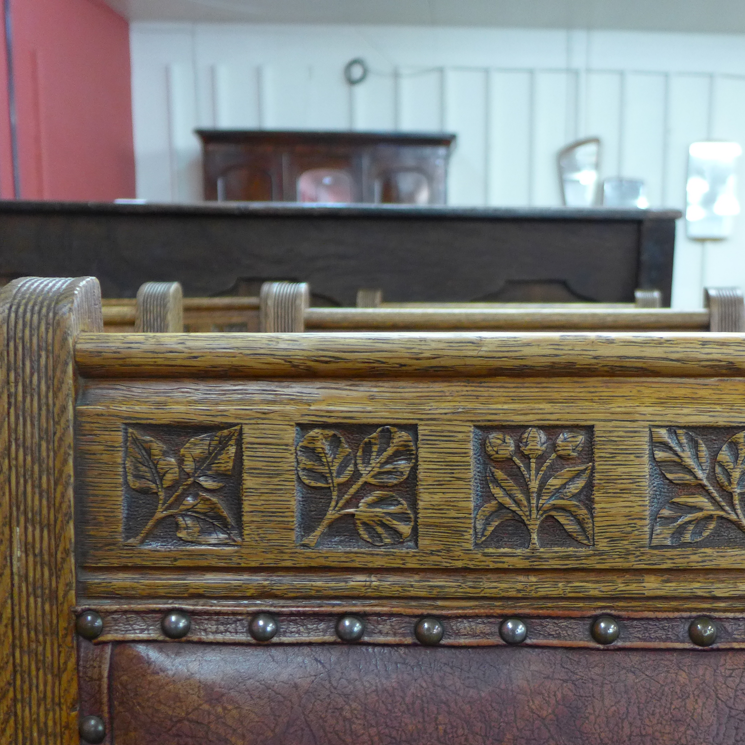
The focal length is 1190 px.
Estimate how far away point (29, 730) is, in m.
0.501
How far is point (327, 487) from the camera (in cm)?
50.3
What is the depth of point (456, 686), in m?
0.500
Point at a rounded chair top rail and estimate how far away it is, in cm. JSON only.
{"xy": [528, 357], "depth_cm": 49.3}
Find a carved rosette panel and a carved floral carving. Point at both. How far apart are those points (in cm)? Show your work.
Carved rosette panel: at (356, 487), depth ≈ 50.2 cm
Carved floral carving: at (533, 488), depth ≈ 50.2 cm
Difference in the image plane ≈ 7.5 cm
Depth difference = 50.2 - 50.2 = 0.0 cm
Straight-line distance = sqrt(difference in the image plane^2 + depth difference^2) = sqrt(7.5^2 + 0.0^2) = 7.5 cm
